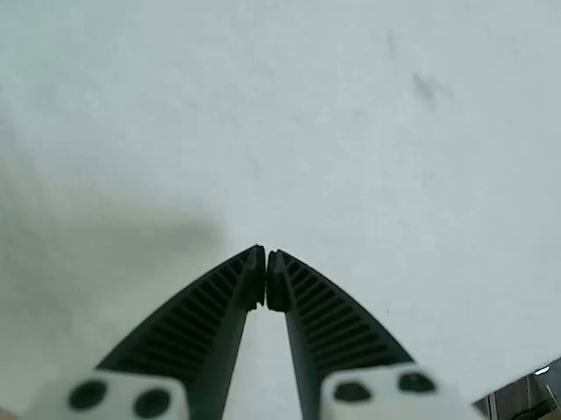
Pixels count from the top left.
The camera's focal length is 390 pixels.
The z-distance from the camera to the spot at pixel (485,336) is 192 millimetres.
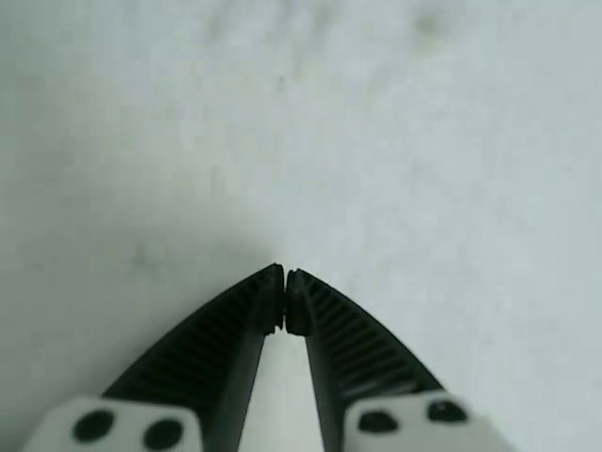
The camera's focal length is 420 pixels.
The z-distance from the camera to the spot at pixel (375,393) is 85 millimetres.
